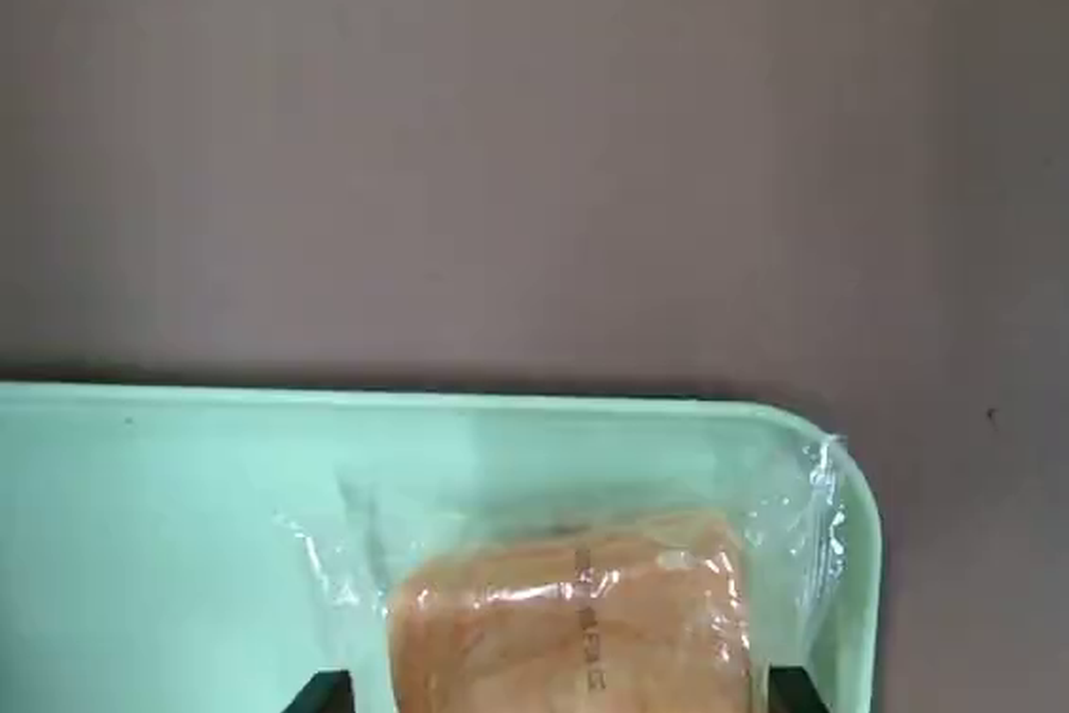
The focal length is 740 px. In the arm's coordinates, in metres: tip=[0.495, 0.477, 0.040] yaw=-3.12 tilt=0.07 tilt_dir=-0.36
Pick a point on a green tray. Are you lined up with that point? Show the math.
Green tray: at (161, 634)
Going straight down, the gripper lands at: (570, 664)
Error right in the picture ≈ -0.115 m
Error up in the picture ≈ -0.007 m, ignoring height (the point only appears above the landing spot because of the viewpoint)
Picture right, in the arm's axes = (cos(yaw), sin(yaw)) = (cos(-3.12), sin(-3.12)) = (-1.000, -0.022)
Picture up, in the arm's axes = (-sin(yaw), cos(yaw)) = (0.022, -1.000)
Move = error right × picture right + error up × picture up = -0.115 × (-1.000, -0.022) + (-0.007) × (0.022, -1.000) = (0.115, 0.010) m
Goal = tip + move = (0.495, 0.477) + (0.115, 0.010) = (0.610, 0.487) m
Distance to move = √(0.115² + 0.010²) = 0.115 m
Lined up (within 0.02 m)? 0.115 ≥ 0.02, so no
